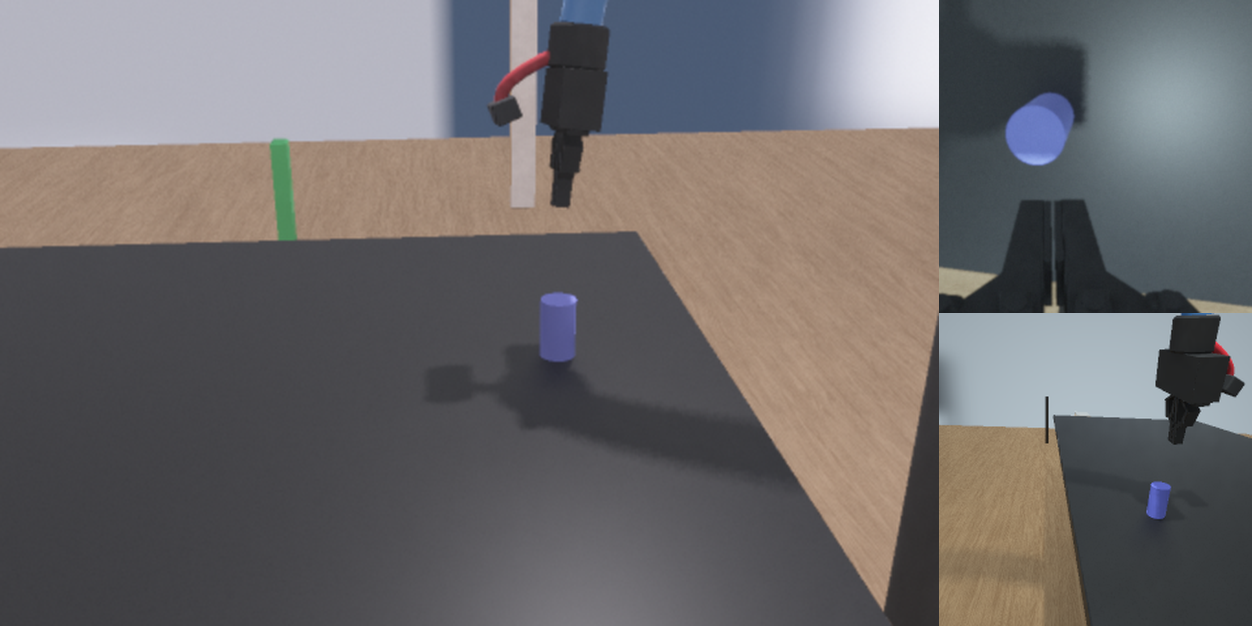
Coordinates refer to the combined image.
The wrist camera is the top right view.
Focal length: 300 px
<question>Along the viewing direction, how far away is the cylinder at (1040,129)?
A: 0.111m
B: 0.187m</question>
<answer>B</answer>
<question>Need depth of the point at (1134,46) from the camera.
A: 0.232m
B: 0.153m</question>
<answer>A</answer>
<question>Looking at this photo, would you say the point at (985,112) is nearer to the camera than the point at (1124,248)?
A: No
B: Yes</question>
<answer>B</answer>
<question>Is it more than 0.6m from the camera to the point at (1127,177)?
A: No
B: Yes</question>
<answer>A</answer>
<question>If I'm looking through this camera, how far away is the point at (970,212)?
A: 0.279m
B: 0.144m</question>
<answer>A</answer>
